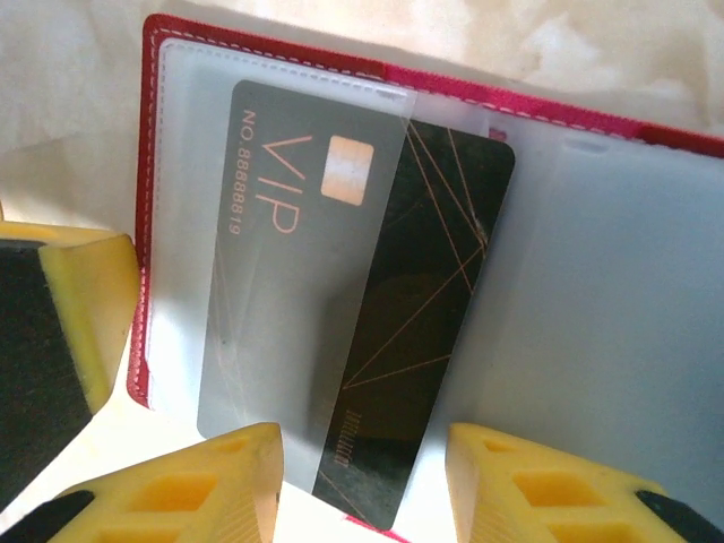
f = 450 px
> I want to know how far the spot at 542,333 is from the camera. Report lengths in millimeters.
Depth: 80 millimeters.
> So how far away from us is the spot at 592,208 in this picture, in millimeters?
About 72 millimeters.
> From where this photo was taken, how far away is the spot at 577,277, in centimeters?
I'd estimate 7.6 centimeters.
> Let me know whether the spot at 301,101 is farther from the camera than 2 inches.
yes
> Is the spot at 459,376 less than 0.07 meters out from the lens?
no
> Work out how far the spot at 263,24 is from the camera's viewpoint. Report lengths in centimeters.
The spot at 263,24 sits about 9.2 centimeters away.
